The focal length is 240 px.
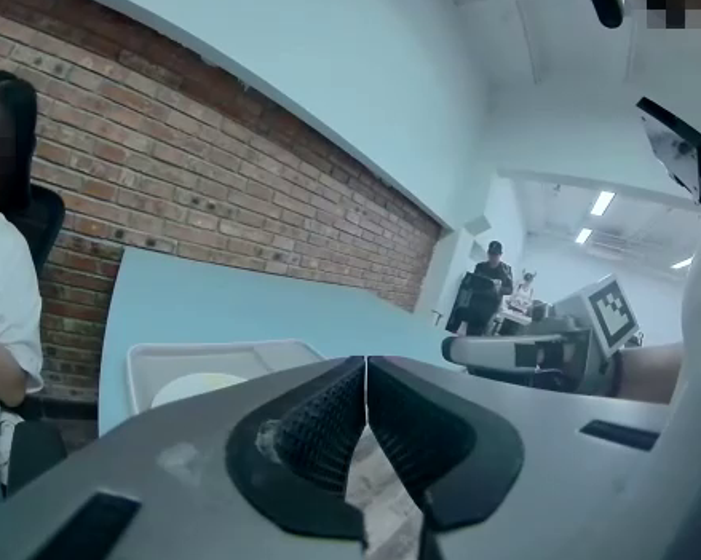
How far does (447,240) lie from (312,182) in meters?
1.50

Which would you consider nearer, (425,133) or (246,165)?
(246,165)

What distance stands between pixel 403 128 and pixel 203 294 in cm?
125.2

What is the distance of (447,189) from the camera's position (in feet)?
5.60

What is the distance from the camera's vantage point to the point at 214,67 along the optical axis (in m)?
0.59

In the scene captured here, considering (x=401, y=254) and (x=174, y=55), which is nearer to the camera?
(x=174, y=55)

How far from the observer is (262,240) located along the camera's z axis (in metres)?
0.99

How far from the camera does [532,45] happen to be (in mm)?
1159

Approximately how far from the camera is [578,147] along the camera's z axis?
4.441 feet

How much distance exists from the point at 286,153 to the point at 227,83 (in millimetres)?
365

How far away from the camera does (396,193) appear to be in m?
1.52

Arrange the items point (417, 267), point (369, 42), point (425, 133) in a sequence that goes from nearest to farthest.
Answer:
point (369, 42) → point (425, 133) → point (417, 267)

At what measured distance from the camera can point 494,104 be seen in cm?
181.1

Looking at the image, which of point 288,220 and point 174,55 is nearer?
point 174,55

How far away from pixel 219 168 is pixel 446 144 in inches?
59.94

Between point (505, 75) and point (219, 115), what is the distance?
266.4 cm

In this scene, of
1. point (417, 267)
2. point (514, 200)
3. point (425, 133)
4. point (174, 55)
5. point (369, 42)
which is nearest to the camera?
point (174, 55)

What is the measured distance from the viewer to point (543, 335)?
0.605 feet

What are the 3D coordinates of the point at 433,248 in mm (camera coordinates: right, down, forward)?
(770, -285, 2148)

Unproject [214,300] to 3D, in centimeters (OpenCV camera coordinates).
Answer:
(-35.3, 6.2, 59.5)

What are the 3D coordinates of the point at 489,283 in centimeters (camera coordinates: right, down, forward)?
(136.8, 6.3, 219.9)

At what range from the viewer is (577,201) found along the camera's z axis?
306.5 centimetres

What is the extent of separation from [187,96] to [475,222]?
2.21 meters
